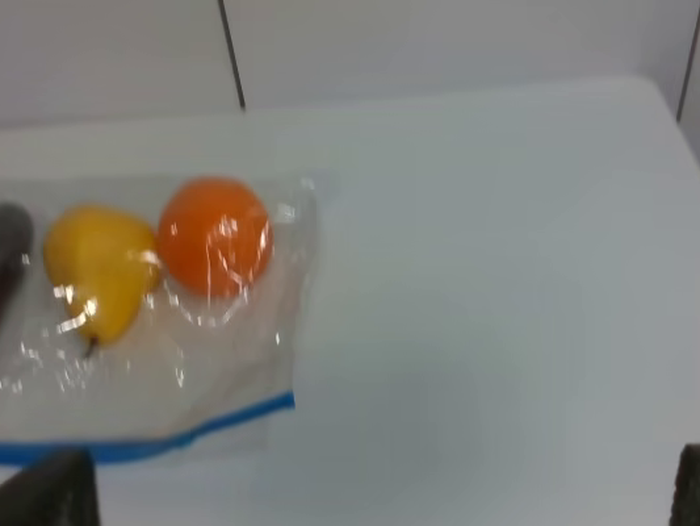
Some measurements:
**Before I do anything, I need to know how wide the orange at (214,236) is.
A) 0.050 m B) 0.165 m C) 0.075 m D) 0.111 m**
C) 0.075 m

